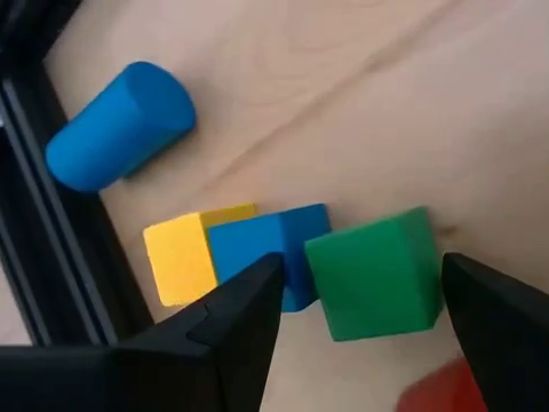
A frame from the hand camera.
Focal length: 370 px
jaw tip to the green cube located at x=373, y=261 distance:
16 mm.
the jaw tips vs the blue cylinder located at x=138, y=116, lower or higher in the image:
Lower.
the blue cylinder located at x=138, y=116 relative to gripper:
Left 78 mm, up 42 mm, forward 39 mm.
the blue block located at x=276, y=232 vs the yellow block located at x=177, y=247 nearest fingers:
The blue block.
